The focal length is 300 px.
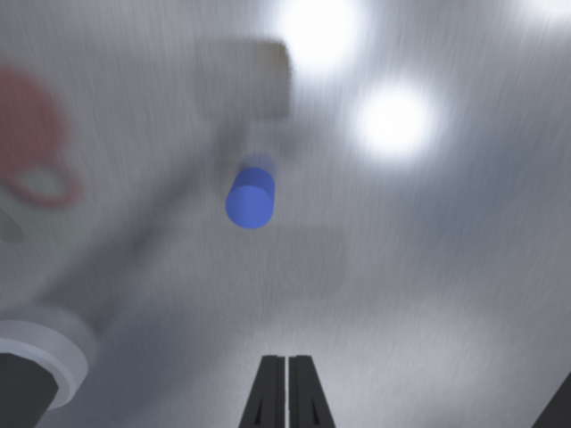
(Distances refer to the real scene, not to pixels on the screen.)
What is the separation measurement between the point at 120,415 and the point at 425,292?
0.31 metres

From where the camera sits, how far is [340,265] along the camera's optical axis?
0.21 meters

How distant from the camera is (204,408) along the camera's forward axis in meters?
0.29

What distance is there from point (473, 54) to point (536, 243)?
13.6cm

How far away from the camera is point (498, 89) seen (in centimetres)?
16.1

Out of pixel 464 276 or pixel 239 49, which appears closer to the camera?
pixel 239 49

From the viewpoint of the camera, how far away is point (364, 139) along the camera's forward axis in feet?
0.57

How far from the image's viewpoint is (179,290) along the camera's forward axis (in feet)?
0.74

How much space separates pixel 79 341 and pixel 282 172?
0.22m

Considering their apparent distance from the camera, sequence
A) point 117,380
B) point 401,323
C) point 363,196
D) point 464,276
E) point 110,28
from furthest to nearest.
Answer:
point 117,380 → point 401,323 → point 464,276 → point 363,196 → point 110,28

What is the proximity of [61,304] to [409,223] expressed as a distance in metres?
0.26

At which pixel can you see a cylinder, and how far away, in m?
(251, 198), 0.158 m

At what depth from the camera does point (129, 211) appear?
195 mm

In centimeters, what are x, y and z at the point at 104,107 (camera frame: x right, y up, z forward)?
(-9.9, 5.8, 16.6)

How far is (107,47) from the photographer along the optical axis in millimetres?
152

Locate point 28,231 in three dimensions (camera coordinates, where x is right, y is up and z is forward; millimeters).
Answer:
(-171, -12, 201)

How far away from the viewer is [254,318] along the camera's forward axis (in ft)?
0.78

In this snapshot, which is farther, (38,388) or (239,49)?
(38,388)
